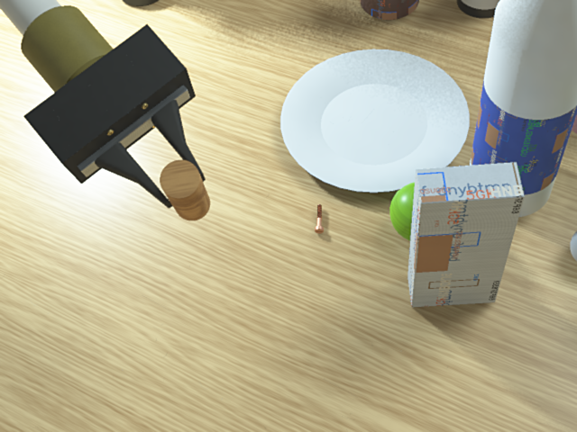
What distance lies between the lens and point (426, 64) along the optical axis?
3.014 feet

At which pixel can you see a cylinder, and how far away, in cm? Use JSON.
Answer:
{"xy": [185, 190], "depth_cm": 57.5}

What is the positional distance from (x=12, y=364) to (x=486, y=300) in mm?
469

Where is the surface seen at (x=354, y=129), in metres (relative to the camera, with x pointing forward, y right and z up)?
(0.889, 0.076, 0.100)

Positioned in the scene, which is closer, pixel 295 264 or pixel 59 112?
pixel 59 112

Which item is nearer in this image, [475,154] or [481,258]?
[481,258]

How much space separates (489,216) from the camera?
2.067 feet

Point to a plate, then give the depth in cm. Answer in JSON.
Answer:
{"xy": [374, 120], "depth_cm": 89.4}

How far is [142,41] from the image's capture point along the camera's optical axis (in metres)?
0.61

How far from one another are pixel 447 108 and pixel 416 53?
0.11 metres

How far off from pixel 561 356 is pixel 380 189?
24.6 cm

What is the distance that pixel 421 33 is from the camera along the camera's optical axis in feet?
3.18

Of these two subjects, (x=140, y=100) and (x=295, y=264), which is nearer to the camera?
(x=140, y=100)

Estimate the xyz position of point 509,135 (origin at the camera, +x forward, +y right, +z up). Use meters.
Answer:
(0.708, 0.202, 0.074)

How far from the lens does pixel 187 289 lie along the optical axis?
0.80 m

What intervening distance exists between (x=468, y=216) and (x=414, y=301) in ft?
0.48

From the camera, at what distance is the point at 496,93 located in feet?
2.25

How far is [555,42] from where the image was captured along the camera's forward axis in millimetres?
612

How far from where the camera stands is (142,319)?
2.562 ft
